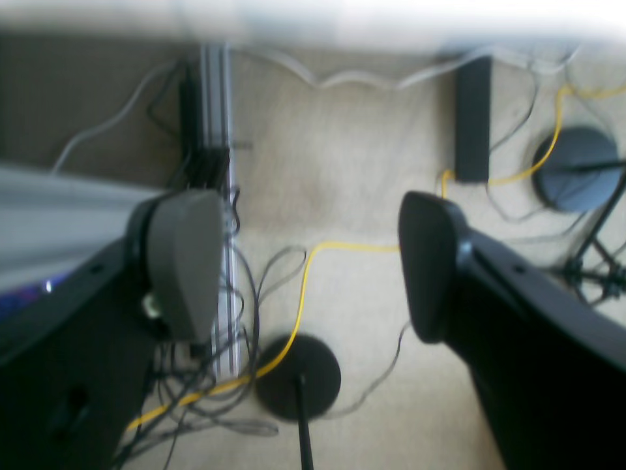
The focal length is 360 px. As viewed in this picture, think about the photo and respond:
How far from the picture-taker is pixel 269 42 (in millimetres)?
850

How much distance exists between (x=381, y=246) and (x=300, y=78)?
0.458 metres

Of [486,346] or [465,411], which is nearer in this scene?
[486,346]

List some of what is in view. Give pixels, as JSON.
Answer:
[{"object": "yellow cable", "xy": [304, 287]}]

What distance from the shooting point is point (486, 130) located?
908 millimetres

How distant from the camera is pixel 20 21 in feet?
2.629

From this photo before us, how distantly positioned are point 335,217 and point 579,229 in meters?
0.660

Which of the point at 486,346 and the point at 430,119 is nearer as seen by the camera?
the point at 486,346

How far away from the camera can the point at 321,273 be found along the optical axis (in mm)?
902

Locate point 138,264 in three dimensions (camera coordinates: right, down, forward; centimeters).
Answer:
(-3.9, 0.7, 7.9)

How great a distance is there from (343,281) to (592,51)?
0.879m

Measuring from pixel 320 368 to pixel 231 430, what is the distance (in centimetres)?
28.4

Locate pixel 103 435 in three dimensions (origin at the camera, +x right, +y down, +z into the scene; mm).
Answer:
(-42, 40, 71)

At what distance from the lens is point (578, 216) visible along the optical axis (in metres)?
0.956

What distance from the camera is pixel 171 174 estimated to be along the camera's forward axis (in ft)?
2.795

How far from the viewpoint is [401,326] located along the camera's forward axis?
931mm

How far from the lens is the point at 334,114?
2.877 feet
